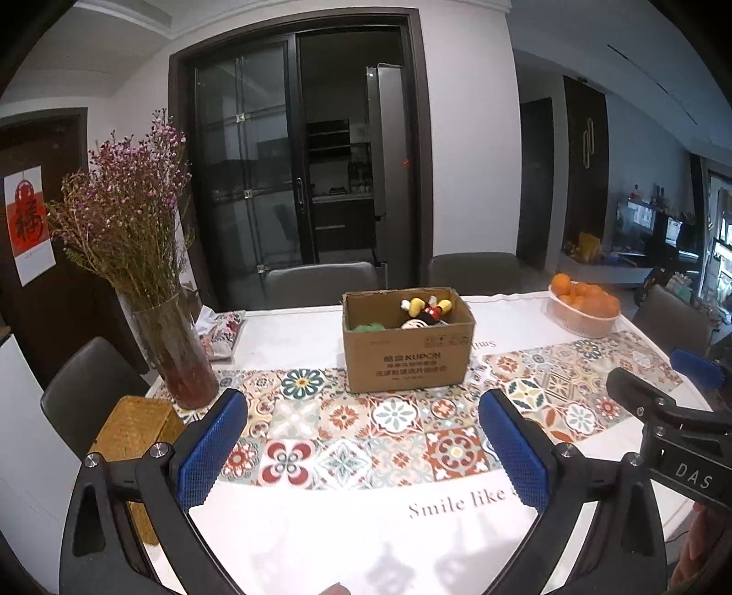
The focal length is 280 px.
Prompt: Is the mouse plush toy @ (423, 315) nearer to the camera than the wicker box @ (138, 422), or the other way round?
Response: wicker box

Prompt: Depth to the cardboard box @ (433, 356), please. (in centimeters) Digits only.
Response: 49.5

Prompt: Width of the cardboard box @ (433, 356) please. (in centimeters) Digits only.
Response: 22.9

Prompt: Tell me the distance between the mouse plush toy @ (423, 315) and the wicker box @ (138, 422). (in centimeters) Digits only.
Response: 58.8

